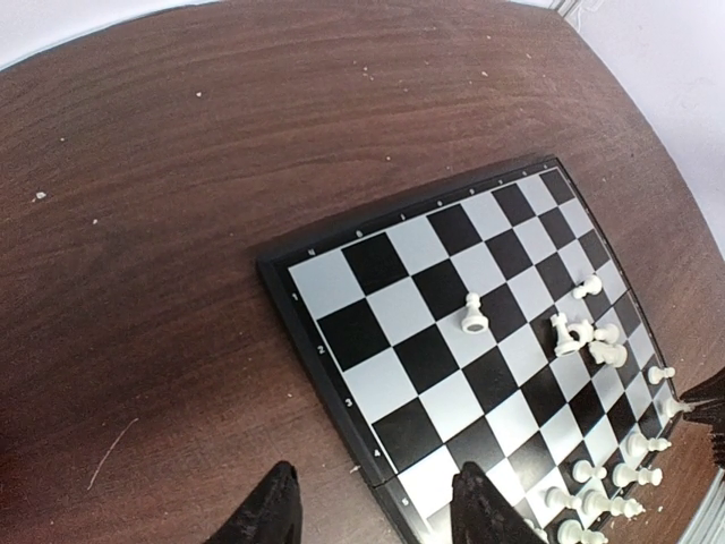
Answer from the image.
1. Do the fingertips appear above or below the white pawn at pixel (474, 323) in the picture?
below
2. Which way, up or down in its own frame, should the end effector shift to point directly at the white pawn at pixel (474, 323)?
down
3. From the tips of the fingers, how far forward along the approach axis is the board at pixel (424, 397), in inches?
3.9 inches
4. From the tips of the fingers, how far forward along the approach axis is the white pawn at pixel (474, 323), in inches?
4.9 inches
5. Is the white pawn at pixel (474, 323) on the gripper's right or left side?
right
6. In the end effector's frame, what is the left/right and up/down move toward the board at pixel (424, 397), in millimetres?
27 millimetres right, 57 millimetres down
